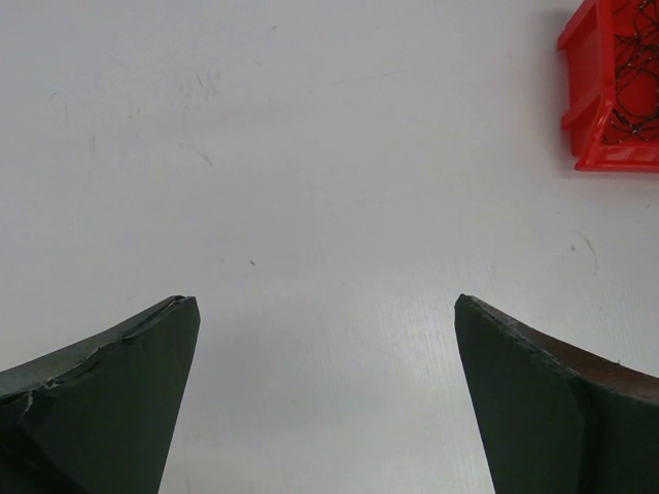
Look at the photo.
Please tell me the depth of point x=387, y=447 as seen from the camera. Give it in cm. Reply in plain English. Answer: 39.3 cm or so.
Kindly provide the distance between point x=293, y=269 and point x=290, y=54. Give it in cm. Reply in plain English. Answer: roughly 23.3 cm
What is the depth value of point x=290, y=54 in cm? Reply in plain English. Answer: Approximately 47.9 cm.
Estimate the distance between the camera and point x=274, y=90. Give it in cm. Reply in plain English. Answer: Around 47.1 cm.
What's the depth of point x=133, y=220 in this frame in cm? Reply in plain English. Answer: Estimated at 45.0 cm.
